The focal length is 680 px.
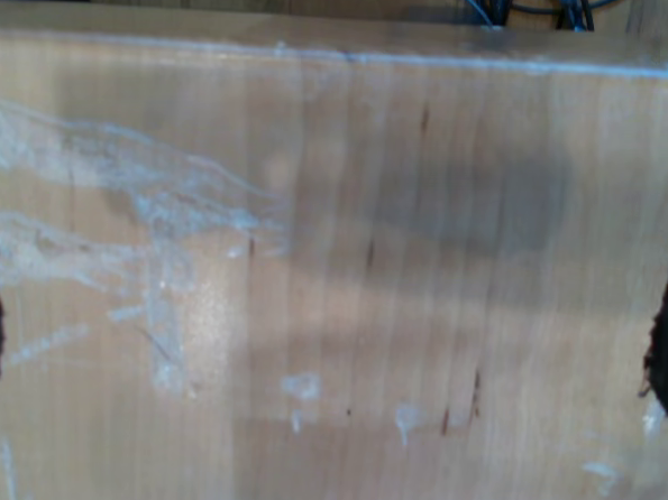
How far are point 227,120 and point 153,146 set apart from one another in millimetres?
13

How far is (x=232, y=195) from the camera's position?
0.358 ft

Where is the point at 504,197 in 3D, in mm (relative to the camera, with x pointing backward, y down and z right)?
(-105, -8, 26)

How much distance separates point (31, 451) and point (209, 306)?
4.9 centimetres

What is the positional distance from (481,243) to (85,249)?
2.57 inches

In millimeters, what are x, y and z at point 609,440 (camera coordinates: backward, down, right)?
(-119, 33, 48)

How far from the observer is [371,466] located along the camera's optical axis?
0.413ft

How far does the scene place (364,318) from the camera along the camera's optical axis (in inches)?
4.53

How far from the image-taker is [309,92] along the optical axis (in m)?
0.10

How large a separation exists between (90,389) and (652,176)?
102 mm

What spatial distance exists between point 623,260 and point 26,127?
9.6cm

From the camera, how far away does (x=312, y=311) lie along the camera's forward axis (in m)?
0.12

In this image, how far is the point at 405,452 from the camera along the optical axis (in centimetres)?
12.4

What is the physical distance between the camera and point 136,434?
0.422 feet

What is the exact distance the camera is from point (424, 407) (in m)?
0.12

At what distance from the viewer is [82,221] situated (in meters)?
0.11

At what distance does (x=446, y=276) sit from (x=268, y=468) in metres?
0.05

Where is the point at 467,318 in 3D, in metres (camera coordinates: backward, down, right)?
(-0.113, 0.011, 0.022)
